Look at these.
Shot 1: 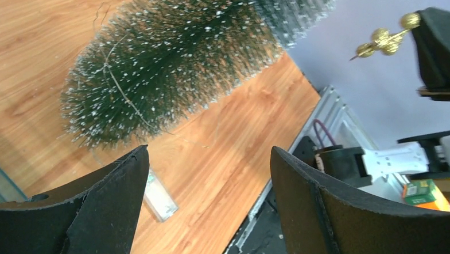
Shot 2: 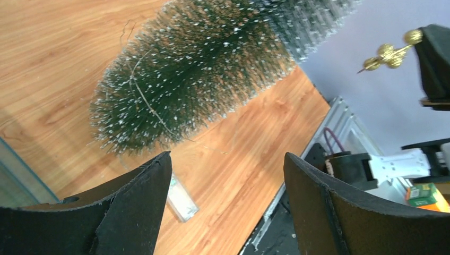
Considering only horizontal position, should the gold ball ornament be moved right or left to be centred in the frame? left
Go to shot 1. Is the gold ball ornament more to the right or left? right
